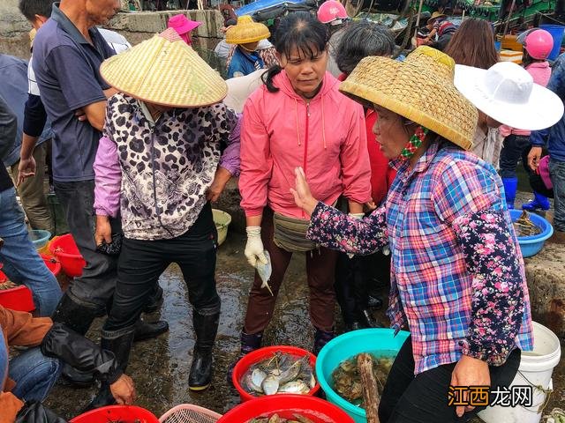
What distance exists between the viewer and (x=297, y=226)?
2.81 m

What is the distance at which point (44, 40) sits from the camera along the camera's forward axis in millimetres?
2447

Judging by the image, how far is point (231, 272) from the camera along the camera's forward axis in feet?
14.8

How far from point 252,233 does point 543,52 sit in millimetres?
4781

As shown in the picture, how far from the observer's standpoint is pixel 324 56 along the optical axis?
2.60m

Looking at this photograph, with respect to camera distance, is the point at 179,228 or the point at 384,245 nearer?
the point at 384,245

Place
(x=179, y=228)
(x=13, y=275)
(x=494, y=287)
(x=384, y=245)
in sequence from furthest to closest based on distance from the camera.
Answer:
1. (x=13, y=275)
2. (x=179, y=228)
3. (x=384, y=245)
4. (x=494, y=287)

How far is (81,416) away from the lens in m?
2.23

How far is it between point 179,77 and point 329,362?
1.83 meters

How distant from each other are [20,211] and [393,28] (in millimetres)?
10368

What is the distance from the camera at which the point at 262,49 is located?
217 inches

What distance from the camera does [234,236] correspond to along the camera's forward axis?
5102mm

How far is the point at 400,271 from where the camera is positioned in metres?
1.78

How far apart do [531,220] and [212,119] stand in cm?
306

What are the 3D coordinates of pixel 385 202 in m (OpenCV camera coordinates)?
(0.45, -0.04, 2.03)

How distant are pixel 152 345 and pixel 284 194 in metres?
1.62

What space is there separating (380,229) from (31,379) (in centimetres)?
187

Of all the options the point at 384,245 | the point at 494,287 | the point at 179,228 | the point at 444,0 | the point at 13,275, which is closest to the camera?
the point at 494,287

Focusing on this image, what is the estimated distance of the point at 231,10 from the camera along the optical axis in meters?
11.3

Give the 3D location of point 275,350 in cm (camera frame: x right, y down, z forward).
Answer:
(-4, 87, 290)

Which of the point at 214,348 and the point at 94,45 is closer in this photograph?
the point at 94,45

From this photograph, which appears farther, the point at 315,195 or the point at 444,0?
the point at 444,0

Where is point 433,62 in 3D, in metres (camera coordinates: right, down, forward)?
(0.57, -0.56, 1.73)
